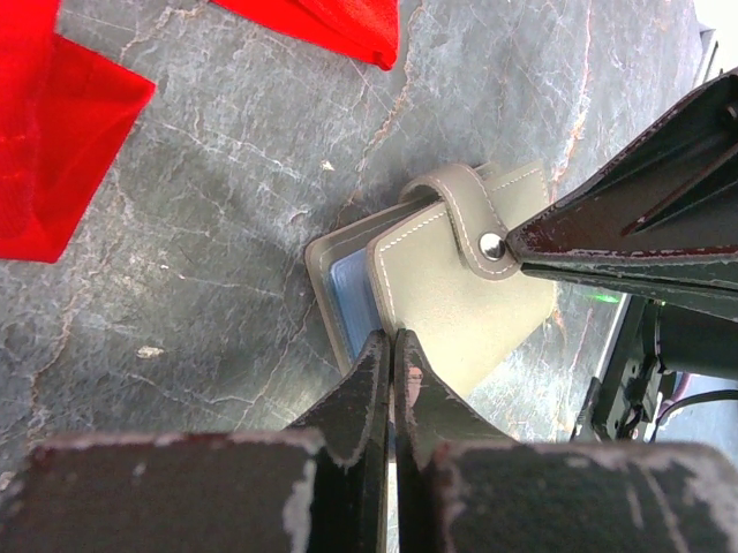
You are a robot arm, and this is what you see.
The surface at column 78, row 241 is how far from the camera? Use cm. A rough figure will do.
11 centimetres
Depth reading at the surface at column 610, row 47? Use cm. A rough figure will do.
29 centimetres
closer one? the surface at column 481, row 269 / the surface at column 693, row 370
The surface at column 481, row 269
